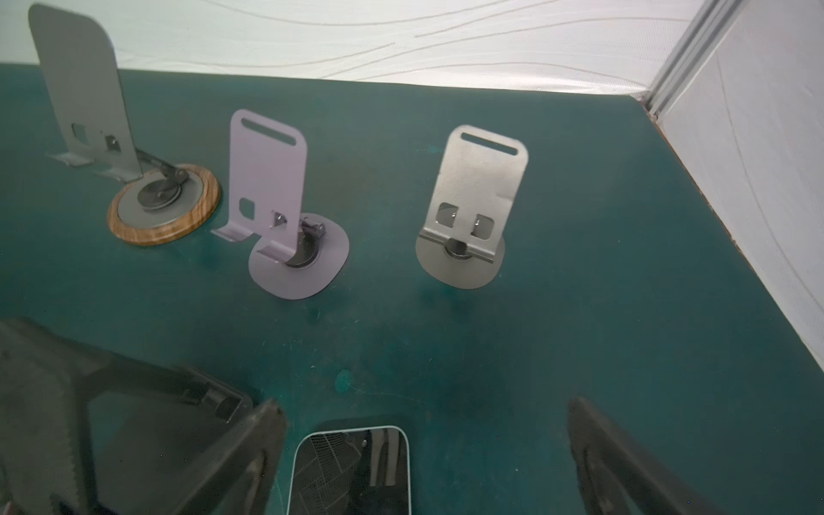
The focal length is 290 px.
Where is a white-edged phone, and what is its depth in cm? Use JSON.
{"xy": [352, 472], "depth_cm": 18.4}
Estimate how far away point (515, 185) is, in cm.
20.8
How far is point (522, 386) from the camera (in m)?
0.219
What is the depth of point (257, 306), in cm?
24.1
